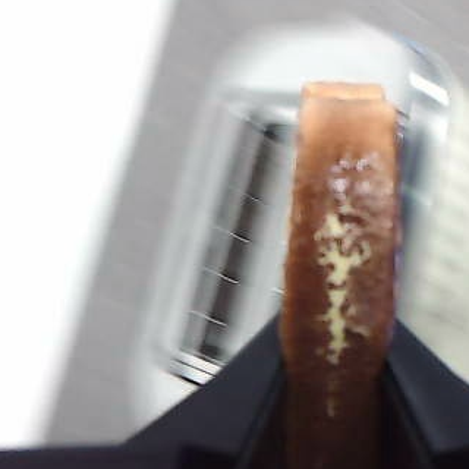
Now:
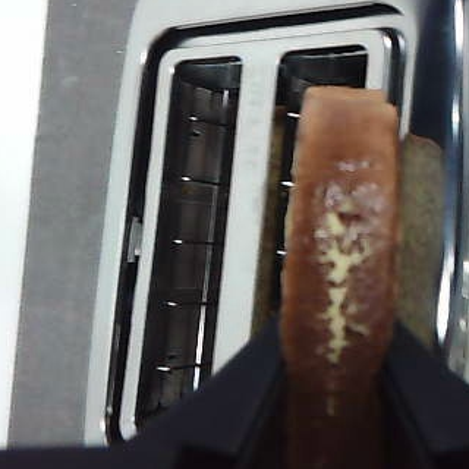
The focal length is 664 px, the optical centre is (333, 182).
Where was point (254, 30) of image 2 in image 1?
hidden
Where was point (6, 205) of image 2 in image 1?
[90, 209]
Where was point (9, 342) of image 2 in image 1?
[68, 320]
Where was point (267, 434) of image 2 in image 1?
on the gripper
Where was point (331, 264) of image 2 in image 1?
moved
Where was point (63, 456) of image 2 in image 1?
on the gripper
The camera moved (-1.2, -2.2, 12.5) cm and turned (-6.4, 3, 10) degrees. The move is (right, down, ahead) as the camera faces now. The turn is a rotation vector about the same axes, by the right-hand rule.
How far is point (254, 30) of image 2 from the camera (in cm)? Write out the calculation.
In image 1: hidden, so can't triangulate
Depth ≈ 24.4 cm
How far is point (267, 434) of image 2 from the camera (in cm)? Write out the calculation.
In image 1: it moves with the camera, so can't triangulate
Depth ≈ 9.0 cm
